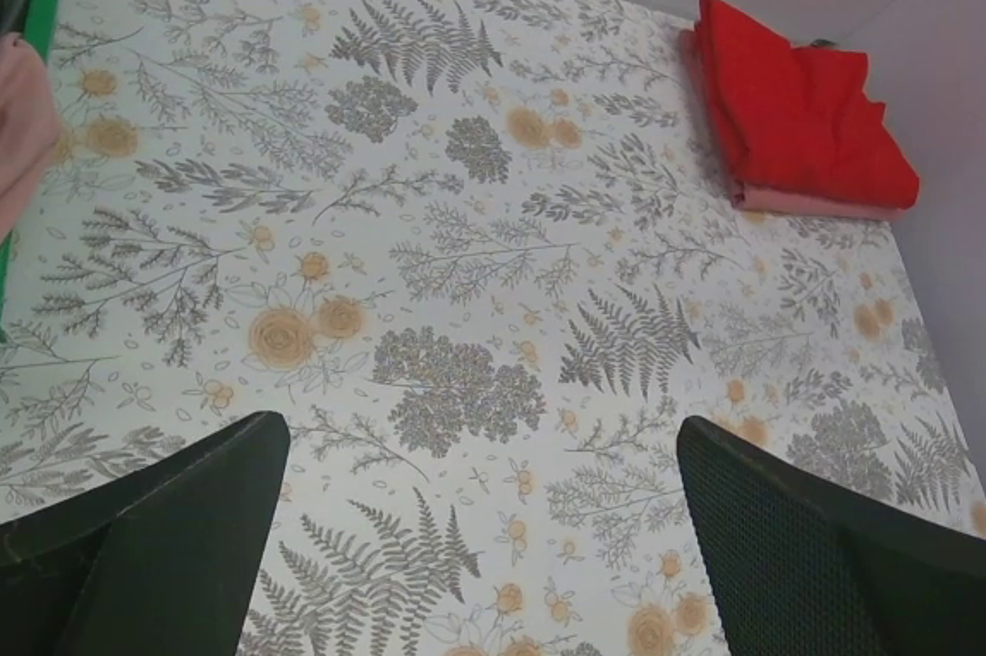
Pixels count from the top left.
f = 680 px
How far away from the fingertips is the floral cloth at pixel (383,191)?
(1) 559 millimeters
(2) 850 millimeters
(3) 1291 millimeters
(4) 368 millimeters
(4) 368 millimeters
